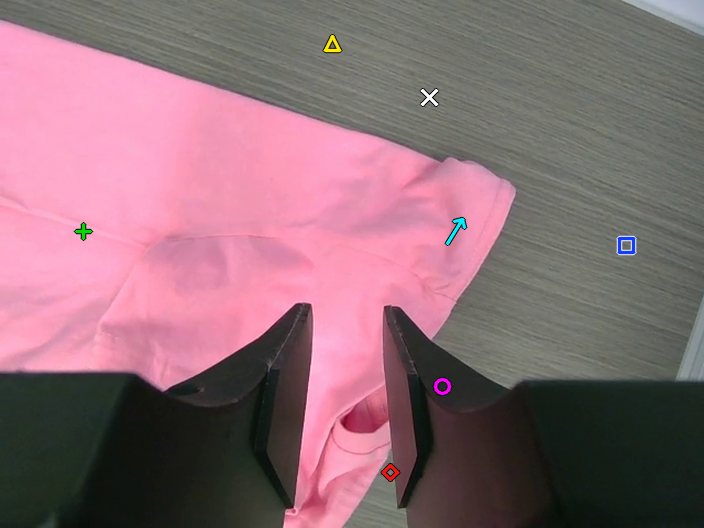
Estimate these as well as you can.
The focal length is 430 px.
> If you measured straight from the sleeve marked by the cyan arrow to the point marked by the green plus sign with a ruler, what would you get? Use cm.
25.3 cm
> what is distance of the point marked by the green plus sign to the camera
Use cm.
28.9 cm
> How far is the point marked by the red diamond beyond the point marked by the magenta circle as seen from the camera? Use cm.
23.2 cm
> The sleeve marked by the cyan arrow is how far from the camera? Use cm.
27.6 cm
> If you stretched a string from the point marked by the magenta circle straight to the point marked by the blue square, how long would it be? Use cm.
31.6 cm
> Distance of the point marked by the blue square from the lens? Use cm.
32.6 cm
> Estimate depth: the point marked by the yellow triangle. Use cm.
30.4 cm
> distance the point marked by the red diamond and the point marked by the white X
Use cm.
27.3 cm
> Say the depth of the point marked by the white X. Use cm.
31.1 cm
